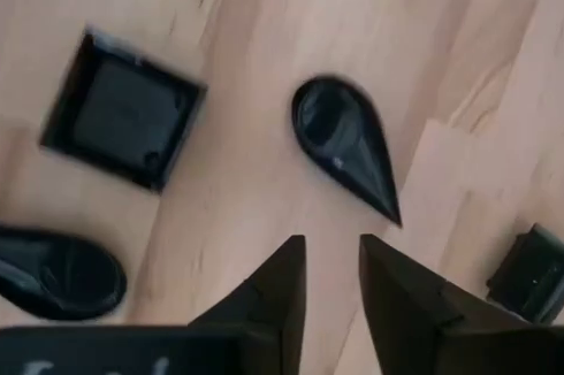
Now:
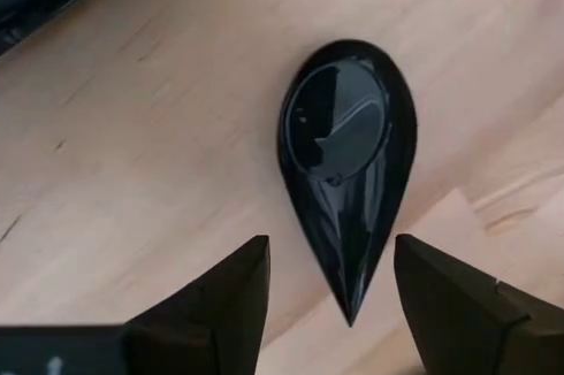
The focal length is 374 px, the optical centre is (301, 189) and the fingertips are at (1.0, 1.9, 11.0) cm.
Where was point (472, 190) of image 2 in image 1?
[441, 113]
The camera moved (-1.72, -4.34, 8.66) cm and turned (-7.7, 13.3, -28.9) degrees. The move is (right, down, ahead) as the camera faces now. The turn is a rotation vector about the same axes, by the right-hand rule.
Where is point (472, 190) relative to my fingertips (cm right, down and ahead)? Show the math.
Same point in image 1: (441, 113)
Lens distortion: small
Without the rotation = (441, 113) rotated by (7.7, -13.3, 28.9) degrees = (384, 122)
Parallax in x = 384 - 472 = -88 px
Pixels from centre = 384 - 301 = 83 px
Depth = (focal length * move right - pixels from centre * move ahead) / parallax = (374 * (-1.72) - 83 * 8.66) / (-88) = (-643.28 - 718.78) / (-88) = -1362.06 / (-88) = 15.5 cm
Right of the camera = (x - centre x) * depth / focal length = (472 - 301) * 15.5 / 374 = 7.1 cm
Down from the camera = (y - centre y) * depth / focal length = (190 - 189) * 15.5 / 374 = 0.0 cm
Offset = (right, down, depth) - fingertips = (7.1, 0.0, 15.5) - (1.0, 1.9, 11.0) = (6.1, -1.9, 4.5) cm
If I closed now, would that point be between the fingertips? no
